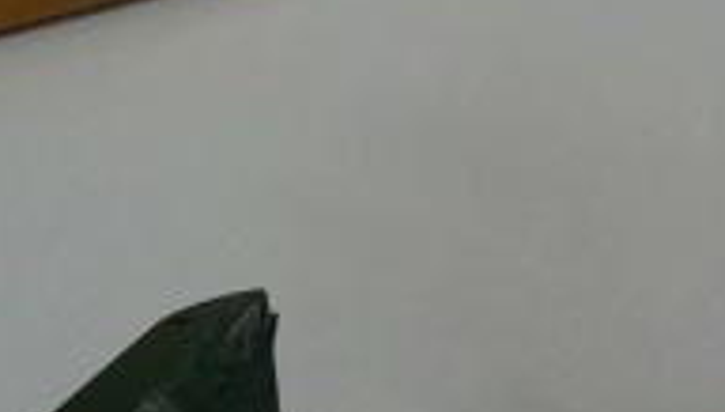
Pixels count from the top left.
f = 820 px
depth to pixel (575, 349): 5.5 inches
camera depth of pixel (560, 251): 6.0 inches
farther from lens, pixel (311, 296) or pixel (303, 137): pixel (303, 137)
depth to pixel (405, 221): 6.4 inches
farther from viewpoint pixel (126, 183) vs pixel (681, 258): pixel (126, 183)
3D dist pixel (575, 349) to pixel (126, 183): 3.8 inches
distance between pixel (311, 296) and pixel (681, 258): 2.7 inches
